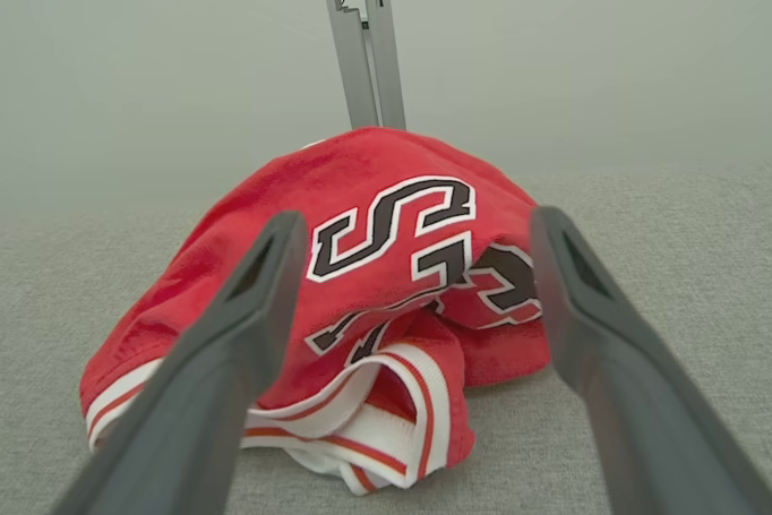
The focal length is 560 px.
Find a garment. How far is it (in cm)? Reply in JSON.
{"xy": [414, 326], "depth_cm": 21.8}
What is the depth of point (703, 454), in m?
0.062
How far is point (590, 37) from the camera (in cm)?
67.9
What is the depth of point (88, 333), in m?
0.333
